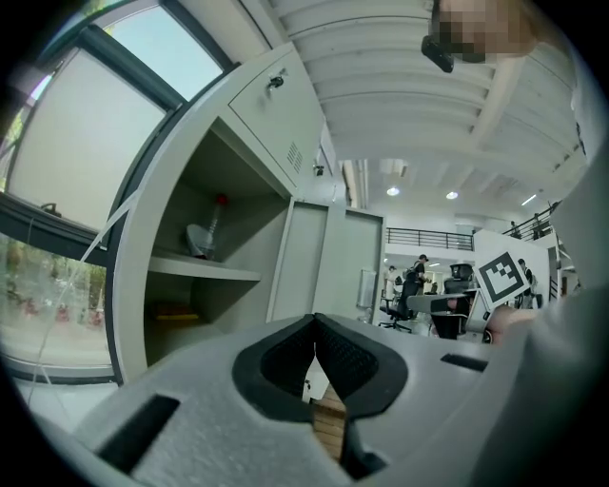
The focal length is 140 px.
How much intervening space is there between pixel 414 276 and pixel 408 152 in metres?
1.982

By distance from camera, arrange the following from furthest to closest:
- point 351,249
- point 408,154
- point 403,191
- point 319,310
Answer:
point 403,191 > point 408,154 > point 351,249 > point 319,310

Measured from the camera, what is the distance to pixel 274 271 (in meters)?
0.351

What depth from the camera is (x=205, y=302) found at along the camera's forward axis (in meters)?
0.414

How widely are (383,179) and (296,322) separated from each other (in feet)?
18.950

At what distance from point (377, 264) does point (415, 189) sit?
587.5 cm

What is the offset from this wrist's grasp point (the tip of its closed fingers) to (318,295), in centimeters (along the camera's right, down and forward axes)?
(1.4, 6.2, 20.2)

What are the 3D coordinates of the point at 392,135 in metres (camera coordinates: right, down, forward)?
(0.996, -1.287, 1.322)

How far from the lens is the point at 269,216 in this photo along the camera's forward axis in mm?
397

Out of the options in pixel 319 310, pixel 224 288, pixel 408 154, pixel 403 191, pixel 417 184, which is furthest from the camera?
pixel 403 191

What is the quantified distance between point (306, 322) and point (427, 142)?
6.867ft

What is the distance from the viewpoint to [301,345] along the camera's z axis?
0.082 metres

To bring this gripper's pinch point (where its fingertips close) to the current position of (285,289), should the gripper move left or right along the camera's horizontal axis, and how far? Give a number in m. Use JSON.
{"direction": "left", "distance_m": 0.061}

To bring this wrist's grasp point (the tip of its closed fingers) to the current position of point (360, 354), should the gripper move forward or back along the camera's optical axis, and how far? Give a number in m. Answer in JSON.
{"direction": "back", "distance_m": 0.051}

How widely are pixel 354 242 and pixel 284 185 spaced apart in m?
0.217

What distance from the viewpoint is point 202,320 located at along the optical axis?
38.7cm

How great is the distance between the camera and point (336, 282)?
32.1 centimetres

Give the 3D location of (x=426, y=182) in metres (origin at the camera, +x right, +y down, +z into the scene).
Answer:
(4.042, -2.115, 3.876)

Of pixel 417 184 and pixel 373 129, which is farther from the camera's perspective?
pixel 417 184

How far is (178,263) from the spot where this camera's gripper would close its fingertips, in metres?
0.212

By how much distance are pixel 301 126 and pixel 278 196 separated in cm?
22.4

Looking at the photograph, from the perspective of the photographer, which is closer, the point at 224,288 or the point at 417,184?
the point at 224,288

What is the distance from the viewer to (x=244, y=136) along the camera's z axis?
19.5 cm

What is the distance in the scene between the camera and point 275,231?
37.8 centimetres

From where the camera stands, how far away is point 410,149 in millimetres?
1262

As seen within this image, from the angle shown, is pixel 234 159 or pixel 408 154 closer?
pixel 234 159

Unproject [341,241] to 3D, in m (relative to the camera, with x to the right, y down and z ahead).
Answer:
(0.079, -0.007, 0.341)
